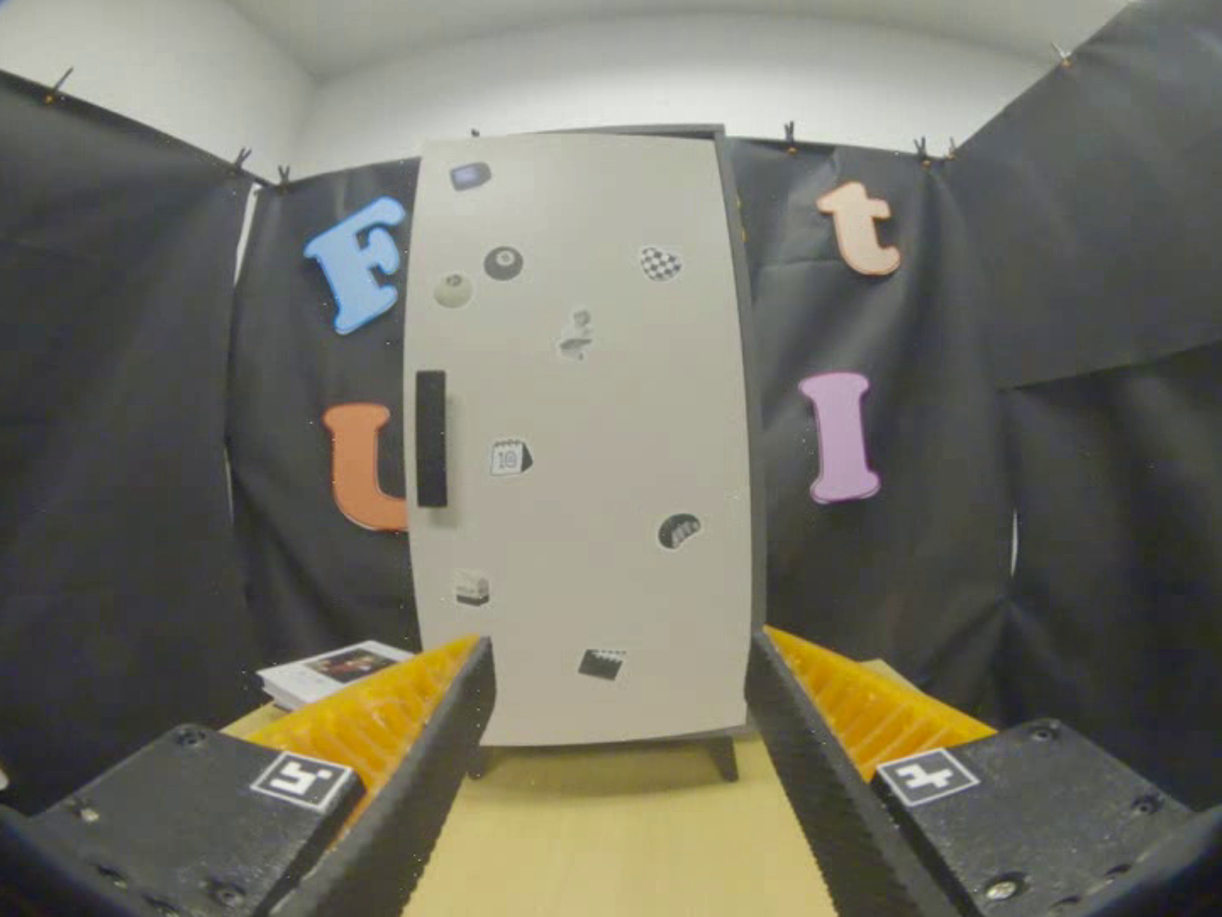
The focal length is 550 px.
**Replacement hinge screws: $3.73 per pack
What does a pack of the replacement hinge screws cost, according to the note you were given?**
$3.73 per pack

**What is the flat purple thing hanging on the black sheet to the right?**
A letter I

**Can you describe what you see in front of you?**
I see a pale cabinet with a dark handle and assorted stickers standing on a light wooden surface between my gripper's fingers, with black sheets and large colourful letters behind it.

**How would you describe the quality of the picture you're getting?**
Slightly soft, with wide-angle distortion

**Hey, how wide's the tall white shoe cabinet at <588, 436>?**
My estimate is 28.7 cm.

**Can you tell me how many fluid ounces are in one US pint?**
There are 16 US fluid ounces in one US pint.

